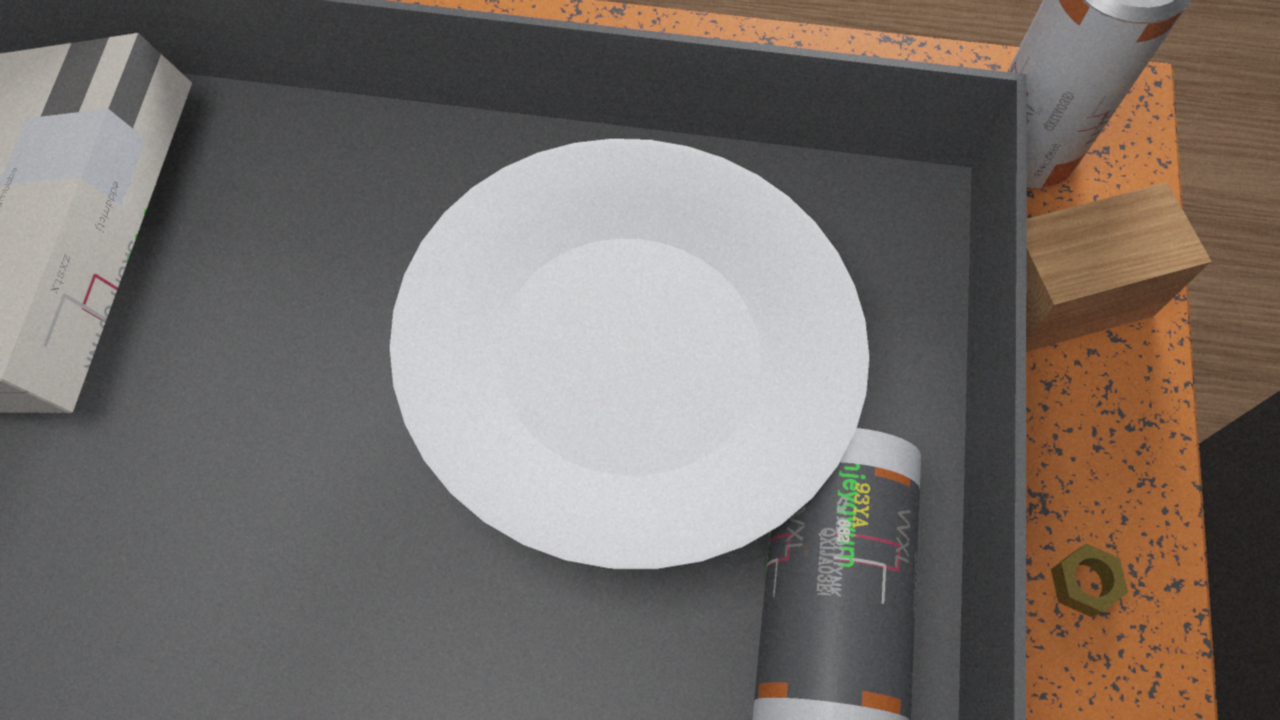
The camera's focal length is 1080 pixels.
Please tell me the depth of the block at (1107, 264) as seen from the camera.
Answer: 18.7 in.
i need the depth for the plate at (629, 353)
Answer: 18.3 in.
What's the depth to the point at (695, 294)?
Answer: 18.9 in.
